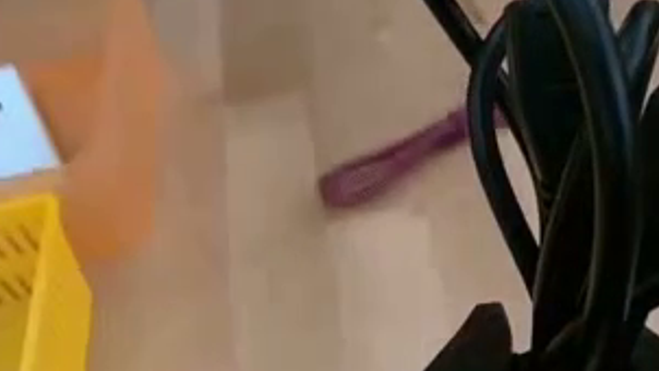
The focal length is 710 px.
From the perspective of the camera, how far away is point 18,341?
0.325 metres

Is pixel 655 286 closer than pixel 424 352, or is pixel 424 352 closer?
pixel 655 286

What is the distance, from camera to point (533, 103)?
0.265 ft

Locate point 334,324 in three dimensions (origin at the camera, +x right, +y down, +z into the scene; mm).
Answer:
(3, 58, 297)

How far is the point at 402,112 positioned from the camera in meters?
0.374

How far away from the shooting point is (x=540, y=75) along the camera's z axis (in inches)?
3.15

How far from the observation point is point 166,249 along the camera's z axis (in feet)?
1.134

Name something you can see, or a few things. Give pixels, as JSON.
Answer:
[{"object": "glossy looped black cord", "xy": [633, 142]}]

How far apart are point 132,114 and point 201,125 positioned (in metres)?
0.041

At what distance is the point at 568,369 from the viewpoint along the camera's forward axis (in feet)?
0.245

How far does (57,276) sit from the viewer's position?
0.952 feet

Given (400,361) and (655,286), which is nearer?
(655,286)

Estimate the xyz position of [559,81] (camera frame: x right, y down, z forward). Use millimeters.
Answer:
(27, -12, 79)

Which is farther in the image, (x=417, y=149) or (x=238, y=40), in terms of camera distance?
(x=238, y=40)

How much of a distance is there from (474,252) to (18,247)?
0.188 m

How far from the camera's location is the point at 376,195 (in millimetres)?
340

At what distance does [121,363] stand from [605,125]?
28.0cm

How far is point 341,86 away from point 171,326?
0.159m
